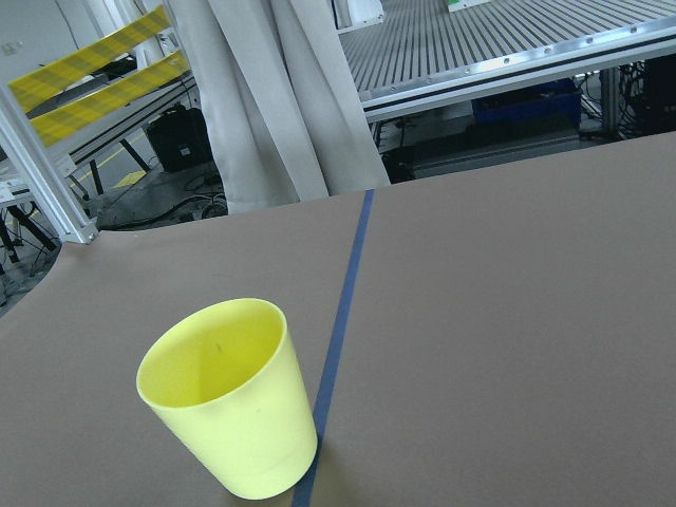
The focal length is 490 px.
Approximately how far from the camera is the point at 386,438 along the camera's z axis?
276 millimetres

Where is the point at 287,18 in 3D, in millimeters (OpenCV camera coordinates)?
(-100, -472, 974)

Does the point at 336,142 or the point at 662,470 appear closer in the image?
the point at 662,470

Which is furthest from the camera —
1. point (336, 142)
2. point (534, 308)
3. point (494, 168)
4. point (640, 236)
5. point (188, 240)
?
point (336, 142)

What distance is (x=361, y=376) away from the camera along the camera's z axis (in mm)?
322

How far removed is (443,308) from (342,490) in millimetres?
152

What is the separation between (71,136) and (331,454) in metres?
1.576

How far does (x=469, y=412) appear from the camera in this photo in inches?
10.87

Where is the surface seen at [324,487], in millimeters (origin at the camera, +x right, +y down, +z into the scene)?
(-7, 122, 260)

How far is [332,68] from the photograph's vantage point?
99.4cm

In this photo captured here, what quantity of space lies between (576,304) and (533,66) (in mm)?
832

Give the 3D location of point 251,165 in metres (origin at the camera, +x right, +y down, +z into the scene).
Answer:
(-0.200, -0.210, 1.136)

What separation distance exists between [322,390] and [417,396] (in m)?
0.063

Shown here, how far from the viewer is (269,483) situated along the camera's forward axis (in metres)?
0.253

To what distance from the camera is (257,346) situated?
0.922ft

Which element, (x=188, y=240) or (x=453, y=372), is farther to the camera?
(x=188, y=240)

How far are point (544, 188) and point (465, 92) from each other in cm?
66.9

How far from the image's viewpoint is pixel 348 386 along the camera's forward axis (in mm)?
318

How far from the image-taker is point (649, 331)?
290 mm

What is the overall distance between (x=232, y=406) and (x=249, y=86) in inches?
35.83

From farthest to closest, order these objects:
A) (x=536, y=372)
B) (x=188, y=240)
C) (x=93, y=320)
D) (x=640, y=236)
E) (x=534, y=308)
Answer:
1. (x=188, y=240)
2. (x=93, y=320)
3. (x=640, y=236)
4. (x=534, y=308)
5. (x=536, y=372)

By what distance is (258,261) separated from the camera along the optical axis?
495 millimetres

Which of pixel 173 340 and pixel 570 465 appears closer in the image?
pixel 570 465
